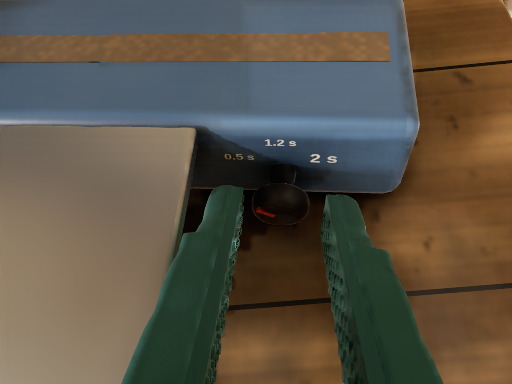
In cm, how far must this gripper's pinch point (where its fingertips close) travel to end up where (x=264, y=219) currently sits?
1.3

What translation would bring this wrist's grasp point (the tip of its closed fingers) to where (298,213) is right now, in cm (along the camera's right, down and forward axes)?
(0.6, 0.1, 0.4)

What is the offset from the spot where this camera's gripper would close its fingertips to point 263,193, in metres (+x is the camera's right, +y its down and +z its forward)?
(-0.007, -0.006, 0.002)

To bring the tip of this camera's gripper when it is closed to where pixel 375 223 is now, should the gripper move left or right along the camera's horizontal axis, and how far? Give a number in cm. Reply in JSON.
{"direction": "right", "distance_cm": 4.2}

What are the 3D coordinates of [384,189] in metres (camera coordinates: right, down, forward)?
(0.053, -0.001, 0.192)

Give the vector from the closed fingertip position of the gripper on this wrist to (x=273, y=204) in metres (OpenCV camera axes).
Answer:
(-0.003, -0.002, 0.000)

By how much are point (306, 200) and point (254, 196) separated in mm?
19

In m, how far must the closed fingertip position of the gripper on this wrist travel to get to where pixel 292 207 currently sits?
0.004

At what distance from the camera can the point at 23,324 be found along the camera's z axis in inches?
5.20

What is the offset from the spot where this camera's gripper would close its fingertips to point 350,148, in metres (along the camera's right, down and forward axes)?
(0.025, -0.023, 0.002)

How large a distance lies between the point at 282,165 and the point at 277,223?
2.3 cm

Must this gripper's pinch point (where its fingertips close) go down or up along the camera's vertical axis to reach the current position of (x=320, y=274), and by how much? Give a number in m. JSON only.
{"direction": "down", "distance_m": 0.027}

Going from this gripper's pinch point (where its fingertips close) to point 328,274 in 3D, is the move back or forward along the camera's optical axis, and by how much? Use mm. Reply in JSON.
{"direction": "back", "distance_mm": 30}

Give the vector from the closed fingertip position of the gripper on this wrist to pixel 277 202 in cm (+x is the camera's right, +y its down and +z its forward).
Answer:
(-0.2, -0.3, 0.0)

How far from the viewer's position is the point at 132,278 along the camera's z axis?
0.449ft

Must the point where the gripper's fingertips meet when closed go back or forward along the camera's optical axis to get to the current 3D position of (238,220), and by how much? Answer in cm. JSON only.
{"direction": "back", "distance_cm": 2.3}

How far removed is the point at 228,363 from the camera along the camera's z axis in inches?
6.89

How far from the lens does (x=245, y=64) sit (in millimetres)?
180

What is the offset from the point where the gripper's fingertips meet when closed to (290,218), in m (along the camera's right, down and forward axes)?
(0.003, 0.003, 0.008)

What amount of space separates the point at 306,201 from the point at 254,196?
0.019 m
